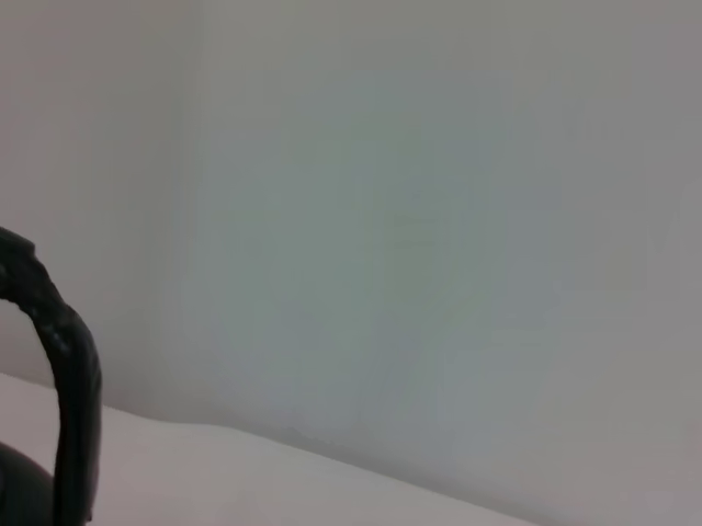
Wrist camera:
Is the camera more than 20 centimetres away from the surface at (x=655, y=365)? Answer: yes
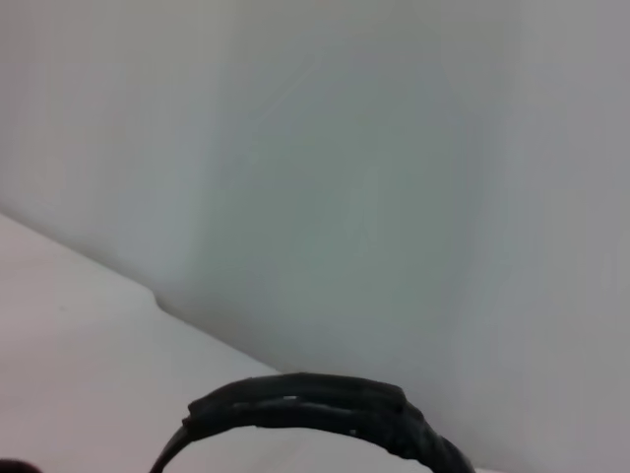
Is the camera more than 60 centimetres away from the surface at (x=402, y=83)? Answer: no
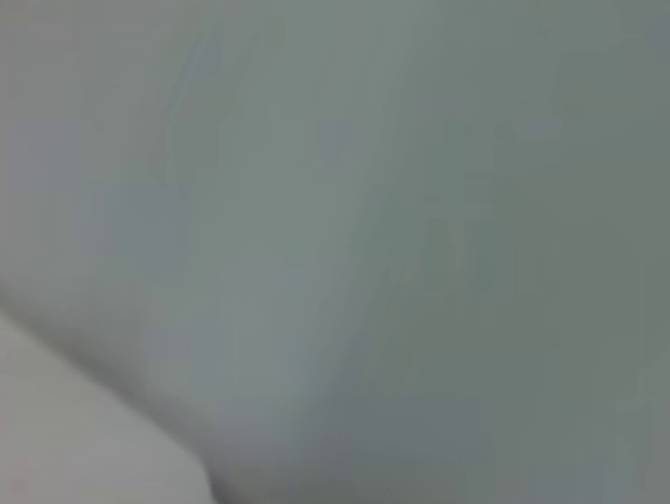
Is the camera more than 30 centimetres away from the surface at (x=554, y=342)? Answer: yes
